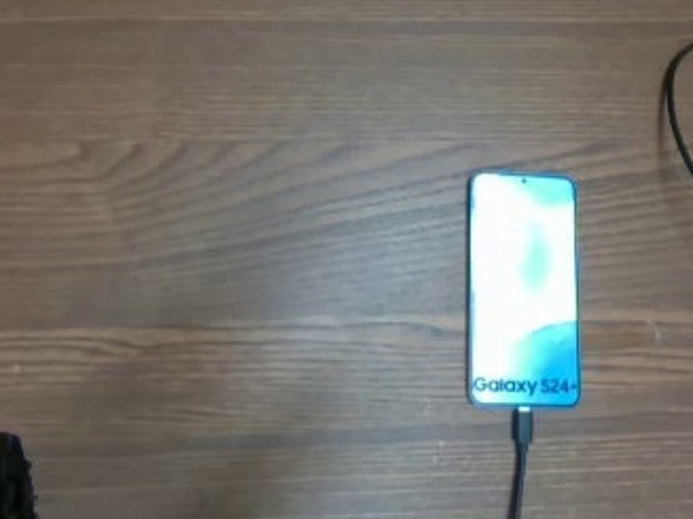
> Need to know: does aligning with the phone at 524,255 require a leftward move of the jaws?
Nope.
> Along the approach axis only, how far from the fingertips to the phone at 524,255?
13.4 inches.
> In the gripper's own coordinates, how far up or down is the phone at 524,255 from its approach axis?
5.9 inches down.
